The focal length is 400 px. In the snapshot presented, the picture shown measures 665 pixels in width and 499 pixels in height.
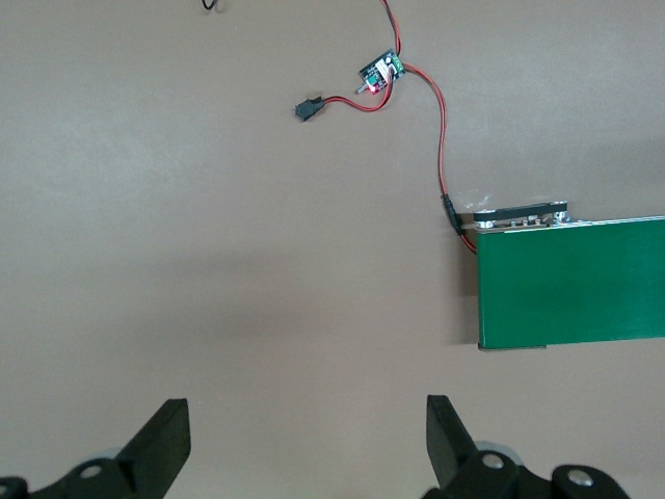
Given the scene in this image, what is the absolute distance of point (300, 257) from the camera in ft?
1.884

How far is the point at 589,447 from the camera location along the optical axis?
600mm

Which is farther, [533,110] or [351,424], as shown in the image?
[351,424]

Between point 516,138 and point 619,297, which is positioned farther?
point 516,138

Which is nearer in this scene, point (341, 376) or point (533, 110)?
point (533, 110)

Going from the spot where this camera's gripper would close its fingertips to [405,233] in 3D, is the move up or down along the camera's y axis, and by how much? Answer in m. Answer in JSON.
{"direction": "up", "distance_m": 0.091}

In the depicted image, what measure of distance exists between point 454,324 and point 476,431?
6.94 inches

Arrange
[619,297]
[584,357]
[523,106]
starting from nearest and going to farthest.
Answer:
[619,297] → [523,106] → [584,357]

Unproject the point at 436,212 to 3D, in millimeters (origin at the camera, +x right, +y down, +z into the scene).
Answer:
(138, -57, 551)

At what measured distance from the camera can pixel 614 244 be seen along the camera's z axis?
474mm

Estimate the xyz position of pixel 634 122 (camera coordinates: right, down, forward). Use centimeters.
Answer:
(38.4, -17.0, 51.3)

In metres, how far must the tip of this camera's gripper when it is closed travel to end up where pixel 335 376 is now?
0.458

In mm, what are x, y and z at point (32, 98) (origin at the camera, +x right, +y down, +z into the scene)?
(-422, -217, 556)

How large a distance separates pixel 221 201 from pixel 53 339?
0.355 meters

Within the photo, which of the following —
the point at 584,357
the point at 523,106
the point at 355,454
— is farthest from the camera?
the point at 355,454

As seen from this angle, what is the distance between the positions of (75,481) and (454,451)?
0.100 meters

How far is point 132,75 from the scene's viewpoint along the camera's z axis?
21.33 inches

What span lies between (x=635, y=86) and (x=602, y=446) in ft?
1.671

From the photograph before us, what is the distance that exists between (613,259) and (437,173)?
23.5 centimetres

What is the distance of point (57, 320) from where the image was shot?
618mm

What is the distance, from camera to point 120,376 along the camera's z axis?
2.064 ft

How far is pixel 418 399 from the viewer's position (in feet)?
1.982

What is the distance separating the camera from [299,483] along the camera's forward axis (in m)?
0.645

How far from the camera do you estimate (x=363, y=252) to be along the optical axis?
0.568 m

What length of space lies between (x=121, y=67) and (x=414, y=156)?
1.360ft

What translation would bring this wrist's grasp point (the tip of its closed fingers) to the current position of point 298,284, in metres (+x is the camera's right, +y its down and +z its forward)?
(-0.043, -0.019, 0.418)

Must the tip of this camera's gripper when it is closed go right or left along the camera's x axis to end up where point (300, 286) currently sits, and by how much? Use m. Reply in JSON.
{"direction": "left", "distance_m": 0.040}
